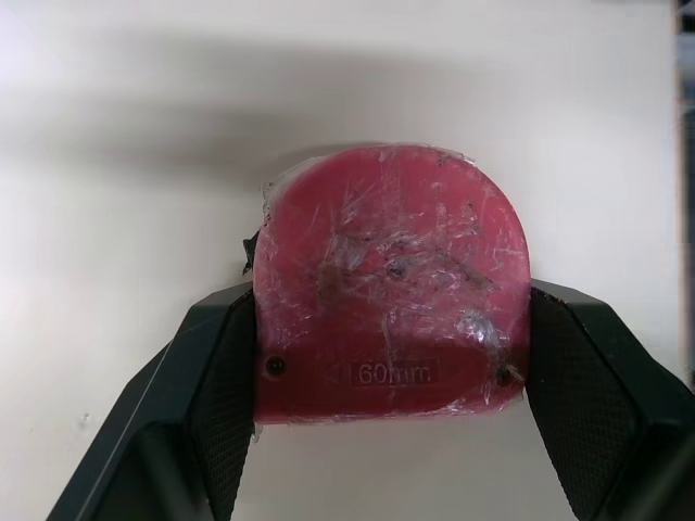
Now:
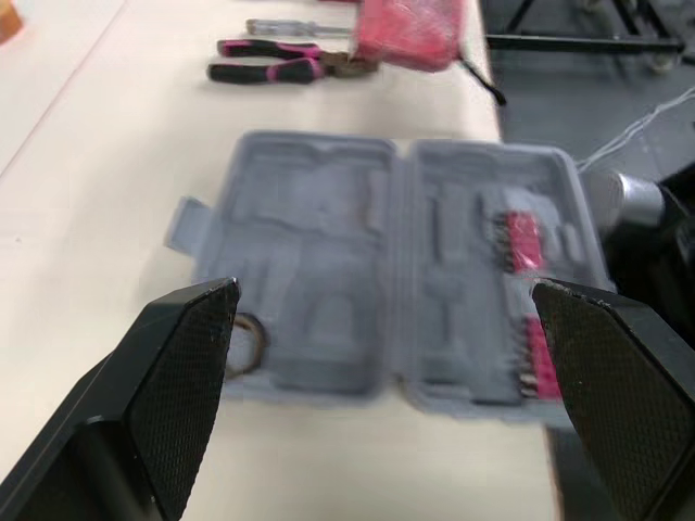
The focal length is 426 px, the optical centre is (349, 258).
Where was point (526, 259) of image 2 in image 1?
out of view
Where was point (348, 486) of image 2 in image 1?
[309, 89]
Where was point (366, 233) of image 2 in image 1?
out of view
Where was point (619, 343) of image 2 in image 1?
on the gripper
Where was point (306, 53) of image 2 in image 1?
out of view
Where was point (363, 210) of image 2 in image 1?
out of view
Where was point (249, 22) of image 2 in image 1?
out of view
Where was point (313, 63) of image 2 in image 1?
out of view
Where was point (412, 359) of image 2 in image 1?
out of view
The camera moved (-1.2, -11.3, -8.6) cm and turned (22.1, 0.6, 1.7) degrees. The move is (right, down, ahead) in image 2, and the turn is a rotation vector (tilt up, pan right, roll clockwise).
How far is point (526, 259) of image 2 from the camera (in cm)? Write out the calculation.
Same point in image 1: out of view, so can't triangulate
Estimated depth ≈ 26.5 cm
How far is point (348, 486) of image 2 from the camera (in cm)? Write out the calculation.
Same point in image 1: (309, 89)
Lens distortion: small
With the camera's turn undone = (309, 89) rotated by (-22.1, -0.6, -1.7) degrees = (305, 263)
Shift in y = 263 - 486 = -223 px
Pixels from centre = 263 - 258 = 5 px
Depth = (focal length · move down - pixels from centre · move ahead) / shift = (426 · (-11.3) - 5 · (-8.6)) / (-223) = (-4813.8 - (-43)) / (-223) = -4770.8 / (-223) = 21.4 cm
